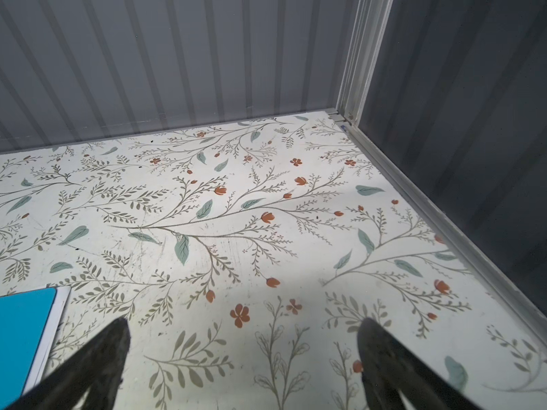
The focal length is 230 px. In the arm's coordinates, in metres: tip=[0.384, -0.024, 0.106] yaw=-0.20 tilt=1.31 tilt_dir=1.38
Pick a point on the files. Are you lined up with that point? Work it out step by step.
Files: at (58, 309)
Going straight down, the gripper lands at: (248, 390)
Error right in the image ≈ -0.167 m
Error up in the image ≈ 0.057 m
Image right, in the arm's axes = (cos(yaw), sin(yaw)) = (cos(-0.20), sin(-0.20)) = (0.980, -0.199)
Image up, in the arm's axes = (-sin(yaw), cos(yaw)) = (0.199, 0.980)
Move = error right · image right + error up · image up = -0.167 · (0.980, -0.199) + 0.057 · (0.199, 0.980) = (-0.152, 0.089) m
Target = tip + move = (0.384, -0.024) + (-0.152, 0.089) = (0.232, 0.065) m
Length of the move = √((-0.152)² + 0.089²) = 0.176 m
Lined up (within 0.02 m)? 0.176 ≥ 0.02, so no
